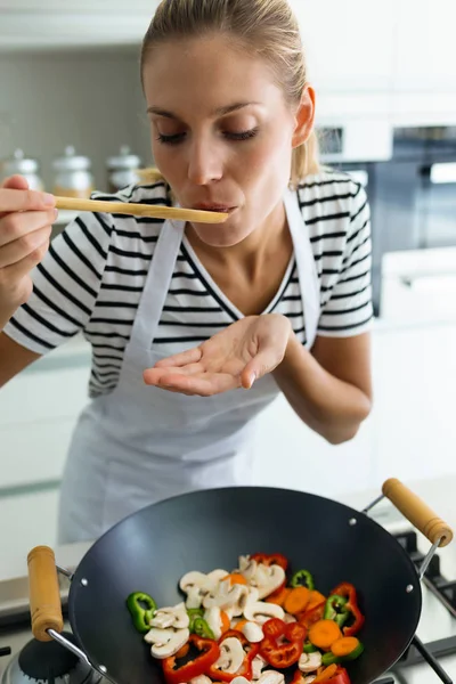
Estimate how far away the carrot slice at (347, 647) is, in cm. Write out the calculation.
Opposite edges: (330, 646), (360, 646)
Physical size ≈ 2.6 cm
Size in the image = 360 − 330 = 30 px
Focal length ≈ 720 px
Depth = focal length × physical size / size in the image = 720 × 2.6 / 30 = 62.4 cm
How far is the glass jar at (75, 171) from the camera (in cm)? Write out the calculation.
Opposite edges: (72, 146), (72, 197)
Physical size ≈ 12.3 cm
Size in the image = 197 − 146 = 51 px
Depth = focal length × physical size / size in the image = 720 × 12.3 / 51 = 173.6 cm
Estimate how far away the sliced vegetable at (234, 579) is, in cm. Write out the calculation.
Opposite edges: (222, 581), (246, 581)
Physical size ≈ 2.5 cm
Size in the image = 246 − 222 = 24 px
Depth = focal length × physical size / size in the image = 720 × 2.5 / 24 = 75.0 cm
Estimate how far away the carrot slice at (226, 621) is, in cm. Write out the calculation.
Opposite edges: (222, 610), (223, 635)
Physical size ≈ 2.4 cm
Size in the image = √((223 − 222)² + (635 − 610)²) = 25 px
Depth = focal length × physical size / size in the image = 720 × 2.4 / 25 = 69.1 cm
